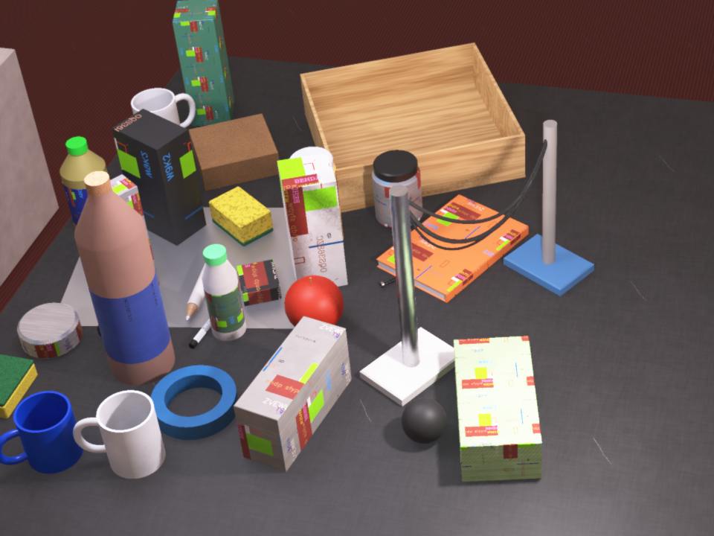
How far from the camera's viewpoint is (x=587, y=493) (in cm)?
162.4

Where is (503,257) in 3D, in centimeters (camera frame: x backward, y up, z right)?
(-196.9, 1.6, 21.0)

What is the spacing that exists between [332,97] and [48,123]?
1707 millimetres

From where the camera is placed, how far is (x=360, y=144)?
220.8cm

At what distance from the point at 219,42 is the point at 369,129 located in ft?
0.916

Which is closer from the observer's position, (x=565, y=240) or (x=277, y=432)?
(x=277, y=432)

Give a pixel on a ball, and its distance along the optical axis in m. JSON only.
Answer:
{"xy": [424, 420], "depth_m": 1.669}

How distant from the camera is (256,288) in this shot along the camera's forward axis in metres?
1.922

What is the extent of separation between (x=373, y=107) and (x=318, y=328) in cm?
64.7

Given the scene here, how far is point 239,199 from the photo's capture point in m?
2.058

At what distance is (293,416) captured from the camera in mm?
1667

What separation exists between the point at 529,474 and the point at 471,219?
49.4 cm

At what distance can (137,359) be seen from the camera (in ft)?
5.896

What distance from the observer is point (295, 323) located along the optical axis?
6.056 feet

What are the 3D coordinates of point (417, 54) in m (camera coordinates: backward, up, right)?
(-2.262, 0.352, 0.100)

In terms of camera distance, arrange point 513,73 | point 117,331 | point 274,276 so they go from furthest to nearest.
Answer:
1. point 513,73
2. point 274,276
3. point 117,331

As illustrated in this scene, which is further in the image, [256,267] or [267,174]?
[267,174]

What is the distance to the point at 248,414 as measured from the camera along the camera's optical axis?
1.649 meters
